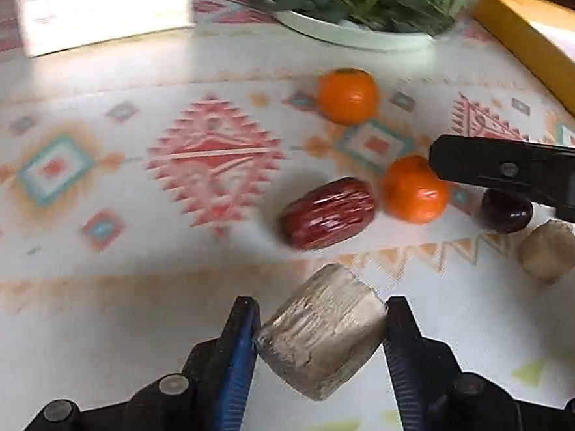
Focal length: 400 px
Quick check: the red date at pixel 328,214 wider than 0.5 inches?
Yep
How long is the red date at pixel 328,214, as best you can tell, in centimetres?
About 4 centimetres
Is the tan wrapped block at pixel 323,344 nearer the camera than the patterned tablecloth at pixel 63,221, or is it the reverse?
The tan wrapped block
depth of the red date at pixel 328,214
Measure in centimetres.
About 17 centimetres
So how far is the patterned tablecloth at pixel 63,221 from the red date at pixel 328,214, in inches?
About 5 inches
